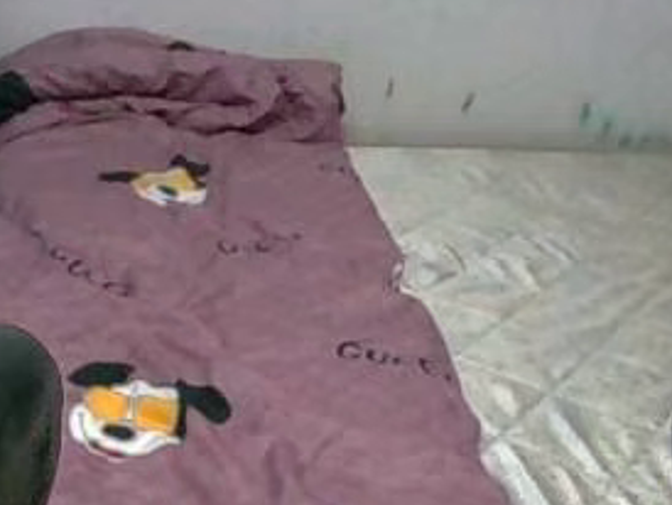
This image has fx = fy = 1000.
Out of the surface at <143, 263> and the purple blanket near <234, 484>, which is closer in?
the purple blanket near <234, 484>
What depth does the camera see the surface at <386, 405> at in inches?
29.5 inches
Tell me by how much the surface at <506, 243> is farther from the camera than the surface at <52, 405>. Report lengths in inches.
40.7 inches
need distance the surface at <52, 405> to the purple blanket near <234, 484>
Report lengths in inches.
22.6 inches
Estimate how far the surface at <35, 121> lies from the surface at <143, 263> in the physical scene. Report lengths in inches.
14.9 inches
